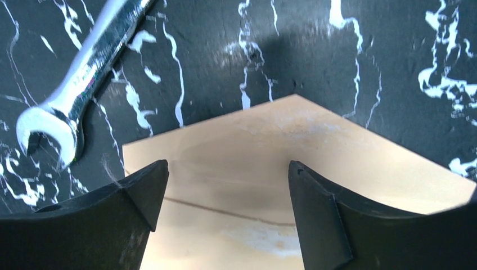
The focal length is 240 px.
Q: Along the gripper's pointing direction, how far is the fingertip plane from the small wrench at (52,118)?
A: 3 centimetres
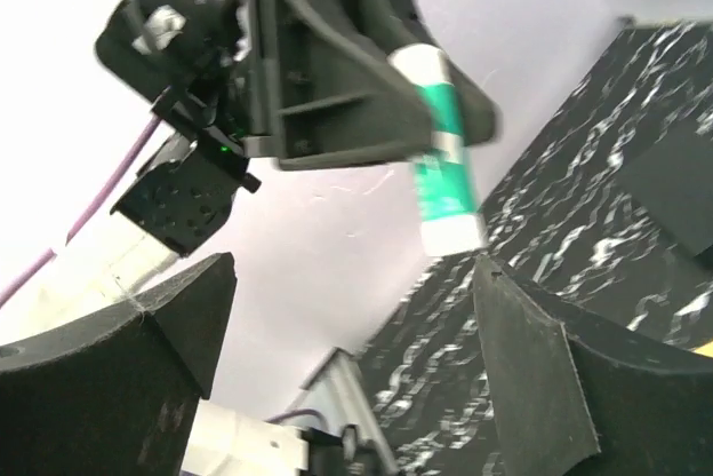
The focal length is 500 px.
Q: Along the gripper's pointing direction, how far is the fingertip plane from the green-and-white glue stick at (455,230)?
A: 2 centimetres
